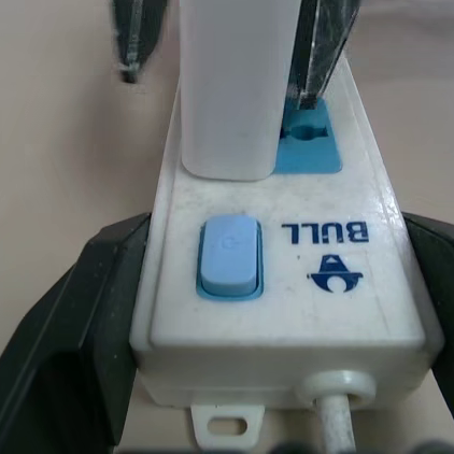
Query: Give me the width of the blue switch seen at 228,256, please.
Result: About 1.3 centimeters, judging by the image.
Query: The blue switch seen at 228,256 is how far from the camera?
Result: Somewhere near 8.5 centimeters.
